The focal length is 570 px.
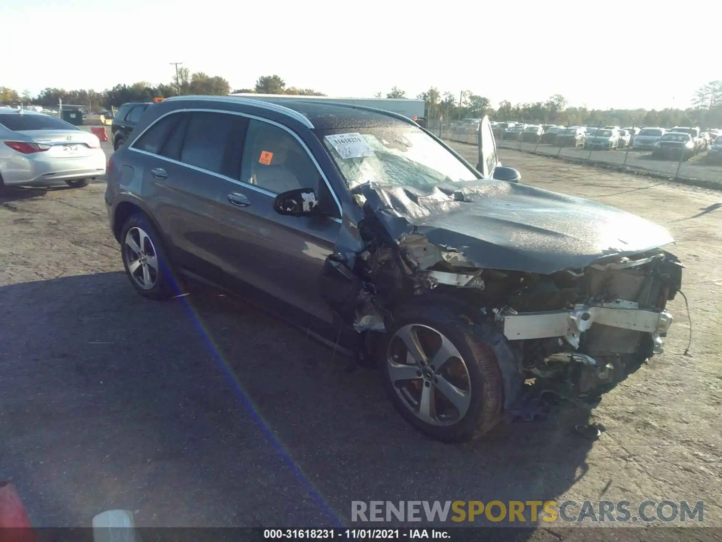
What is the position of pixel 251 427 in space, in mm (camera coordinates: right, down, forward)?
(-664, 945, 3432)

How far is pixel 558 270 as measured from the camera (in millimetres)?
2795

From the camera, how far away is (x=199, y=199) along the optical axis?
4.55 m

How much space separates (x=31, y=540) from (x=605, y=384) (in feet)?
9.58

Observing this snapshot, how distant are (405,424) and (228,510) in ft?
3.98

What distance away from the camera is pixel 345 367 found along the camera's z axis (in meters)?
4.19

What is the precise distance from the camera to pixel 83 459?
122 inches

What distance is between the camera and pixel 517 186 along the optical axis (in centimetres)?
450

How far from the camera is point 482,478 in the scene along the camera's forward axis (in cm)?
305

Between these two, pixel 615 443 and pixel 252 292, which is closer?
pixel 615 443

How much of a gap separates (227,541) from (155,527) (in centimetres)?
36

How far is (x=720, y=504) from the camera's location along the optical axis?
2.87m

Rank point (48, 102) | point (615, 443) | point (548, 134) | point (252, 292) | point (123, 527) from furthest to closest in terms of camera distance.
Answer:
1. point (48, 102)
2. point (548, 134)
3. point (252, 292)
4. point (615, 443)
5. point (123, 527)

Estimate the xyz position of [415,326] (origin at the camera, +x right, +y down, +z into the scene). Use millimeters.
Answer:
(315, 317, 3271)

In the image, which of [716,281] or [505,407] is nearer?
[505,407]

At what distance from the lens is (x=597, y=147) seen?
34312 millimetres

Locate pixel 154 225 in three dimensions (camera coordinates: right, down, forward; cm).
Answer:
(-184, -41, 508)

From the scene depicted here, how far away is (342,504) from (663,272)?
2171mm

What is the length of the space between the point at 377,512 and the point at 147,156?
3.88 meters

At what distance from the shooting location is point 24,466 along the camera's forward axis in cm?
302

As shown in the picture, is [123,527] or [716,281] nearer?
[123,527]

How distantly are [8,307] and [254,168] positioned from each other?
2854 mm

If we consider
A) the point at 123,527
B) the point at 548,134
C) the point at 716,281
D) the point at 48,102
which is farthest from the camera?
the point at 48,102
